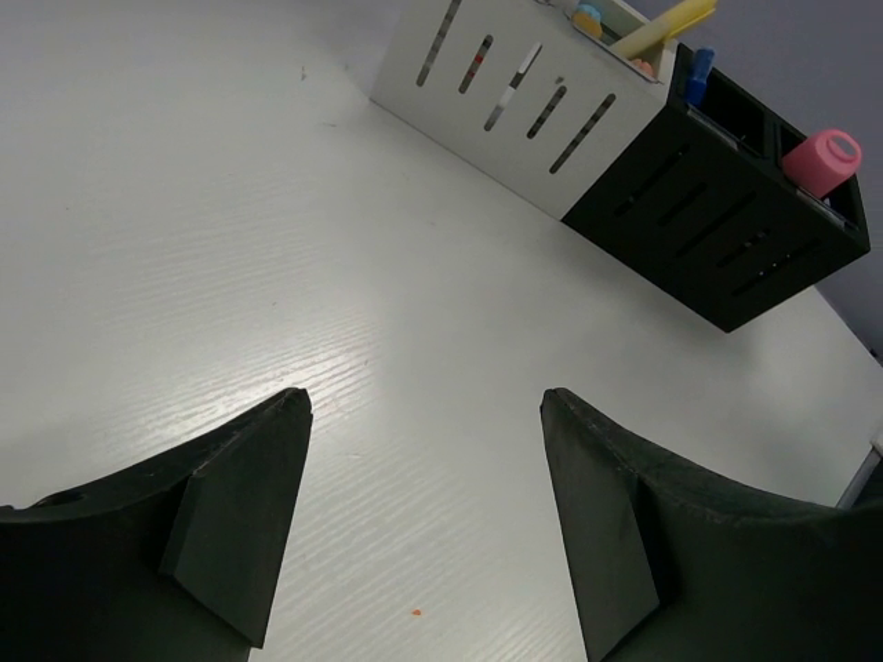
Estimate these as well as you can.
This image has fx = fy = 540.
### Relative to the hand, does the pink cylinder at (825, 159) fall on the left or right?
right

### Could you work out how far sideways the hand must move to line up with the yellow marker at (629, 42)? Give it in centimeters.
14.3 centimeters right

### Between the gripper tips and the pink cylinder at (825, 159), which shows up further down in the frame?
the gripper tips

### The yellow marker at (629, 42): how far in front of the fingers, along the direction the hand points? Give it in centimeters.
33.7 centimeters

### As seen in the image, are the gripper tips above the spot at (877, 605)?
yes

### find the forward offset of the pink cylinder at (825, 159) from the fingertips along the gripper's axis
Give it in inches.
10.4 inches

